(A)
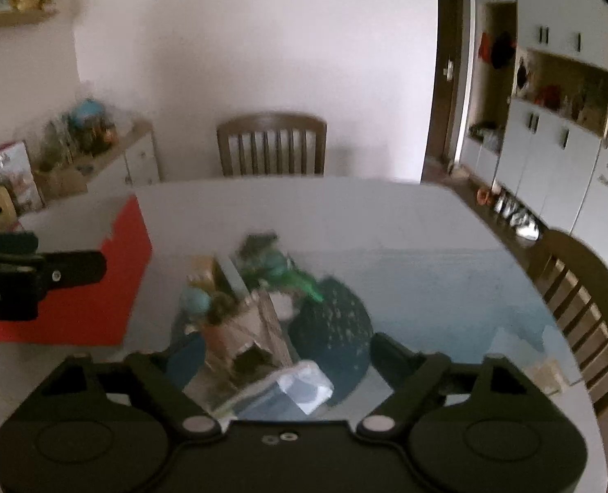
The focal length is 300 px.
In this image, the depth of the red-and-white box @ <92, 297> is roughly 10.3 in.
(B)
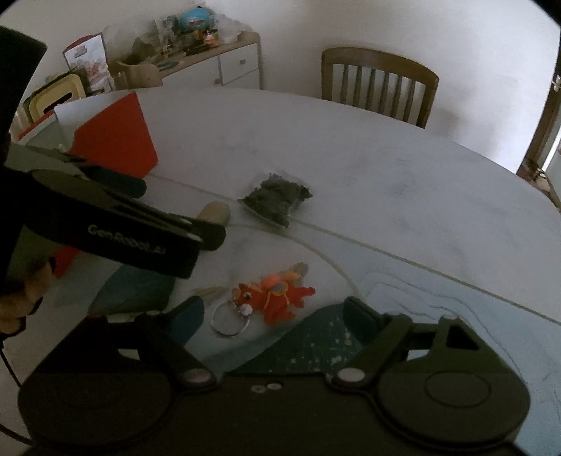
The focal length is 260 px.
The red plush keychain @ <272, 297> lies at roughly 7.0 in from the camera.
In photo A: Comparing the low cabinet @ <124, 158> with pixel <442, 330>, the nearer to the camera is pixel <442, 330>.
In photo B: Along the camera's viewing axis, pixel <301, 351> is 6.5 in out.
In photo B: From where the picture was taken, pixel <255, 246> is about 8.8 in away.
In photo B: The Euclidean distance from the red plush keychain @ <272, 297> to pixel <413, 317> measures 4.3 in.
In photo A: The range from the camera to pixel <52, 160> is 29.5 in.
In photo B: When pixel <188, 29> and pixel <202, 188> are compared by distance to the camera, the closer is pixel <202, 188>.
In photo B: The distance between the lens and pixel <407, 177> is 11.0 in.
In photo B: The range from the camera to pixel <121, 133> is 9.5 in.
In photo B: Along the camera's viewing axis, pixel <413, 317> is 6.9 in out.
